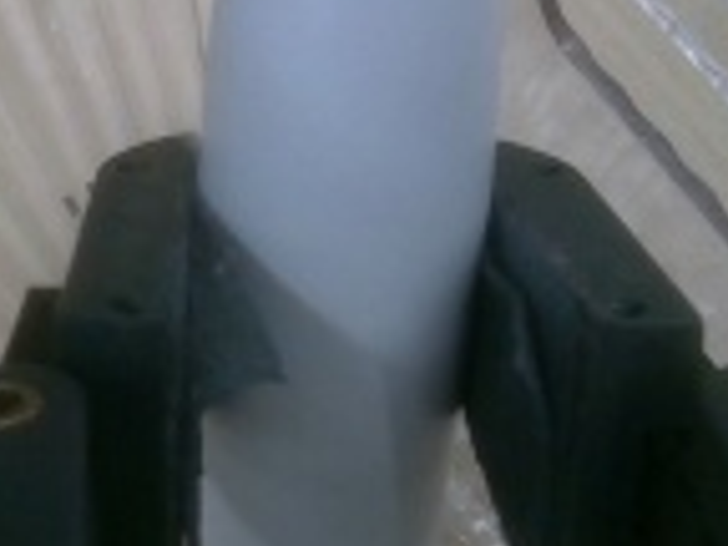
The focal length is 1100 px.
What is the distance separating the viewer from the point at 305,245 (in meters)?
0.085

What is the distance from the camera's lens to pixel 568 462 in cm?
8.0

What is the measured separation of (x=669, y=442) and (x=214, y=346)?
0.115 ft

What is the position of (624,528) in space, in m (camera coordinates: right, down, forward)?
(0.018, 0.017, 0.081)

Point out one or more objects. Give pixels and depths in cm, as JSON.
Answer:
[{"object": "white handle", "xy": [356, 53], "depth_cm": 7.9}]

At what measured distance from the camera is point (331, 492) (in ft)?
0.317

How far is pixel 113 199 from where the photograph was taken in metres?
0.088

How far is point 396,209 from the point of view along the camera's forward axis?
8.5 centimetres

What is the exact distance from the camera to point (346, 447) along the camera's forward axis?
0.094 metres

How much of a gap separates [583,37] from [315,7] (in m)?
0.148

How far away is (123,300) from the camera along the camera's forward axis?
0.075m

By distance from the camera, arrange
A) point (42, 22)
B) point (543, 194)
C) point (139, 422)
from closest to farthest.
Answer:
point (139, 422) → point (543, 194) → point (42, 22)

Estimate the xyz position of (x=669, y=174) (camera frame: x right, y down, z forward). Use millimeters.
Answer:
(56, -19, 211)

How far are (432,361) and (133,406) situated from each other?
29mm

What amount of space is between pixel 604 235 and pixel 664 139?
0.132 metres

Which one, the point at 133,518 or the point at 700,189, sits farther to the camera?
the point at 700,189

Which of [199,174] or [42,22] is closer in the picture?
[199,174]

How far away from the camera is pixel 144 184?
0.299 feet
